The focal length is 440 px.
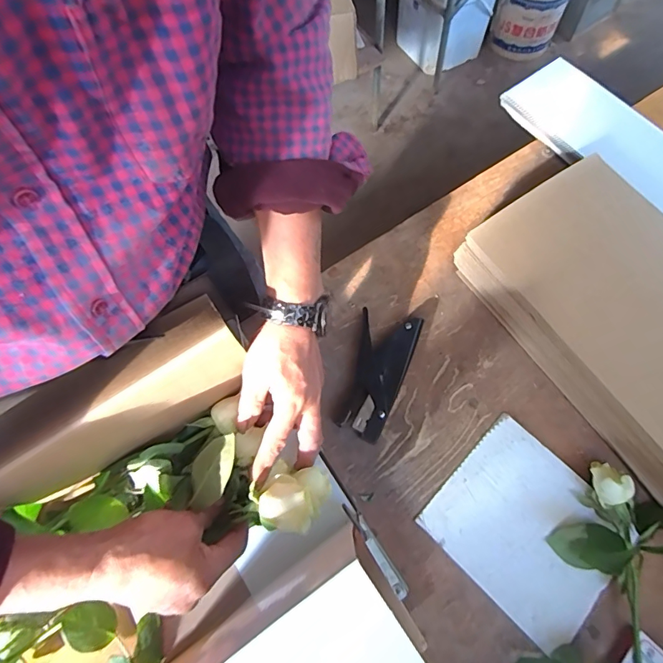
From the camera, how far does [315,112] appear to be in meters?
0.34

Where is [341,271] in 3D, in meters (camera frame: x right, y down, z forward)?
(0.015, -0.079, 0.564)

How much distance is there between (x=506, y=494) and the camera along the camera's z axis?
463 millimetres

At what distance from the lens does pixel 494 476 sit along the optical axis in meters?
0.47

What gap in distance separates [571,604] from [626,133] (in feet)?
1.89

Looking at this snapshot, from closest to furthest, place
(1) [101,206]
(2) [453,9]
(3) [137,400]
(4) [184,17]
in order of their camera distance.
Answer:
(4) [184,17]
(1) [101,206]
(3) [137,400]
(2) [453,9]

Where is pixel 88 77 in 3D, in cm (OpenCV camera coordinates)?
(-10.8, -11.5, 19.9)

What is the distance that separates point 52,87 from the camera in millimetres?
195

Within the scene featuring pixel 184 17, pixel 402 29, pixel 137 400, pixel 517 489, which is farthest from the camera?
pixel 402 29

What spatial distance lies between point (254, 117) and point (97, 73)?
159 mm

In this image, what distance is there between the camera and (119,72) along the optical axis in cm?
21.1

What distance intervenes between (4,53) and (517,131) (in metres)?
1.53

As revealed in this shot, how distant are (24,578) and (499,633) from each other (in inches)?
15.80

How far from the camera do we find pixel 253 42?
29.2 centimetres

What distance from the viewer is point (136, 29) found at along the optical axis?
0.661 ft

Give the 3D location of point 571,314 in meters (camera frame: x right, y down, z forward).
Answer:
(0.256, -0.019, 0.446)

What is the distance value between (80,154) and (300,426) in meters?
0.28

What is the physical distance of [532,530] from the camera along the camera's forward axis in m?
0.45

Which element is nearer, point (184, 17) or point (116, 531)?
point (184, 17)

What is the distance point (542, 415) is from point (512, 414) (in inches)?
1.38

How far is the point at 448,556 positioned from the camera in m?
0.45

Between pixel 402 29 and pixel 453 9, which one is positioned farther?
pixel 402 29
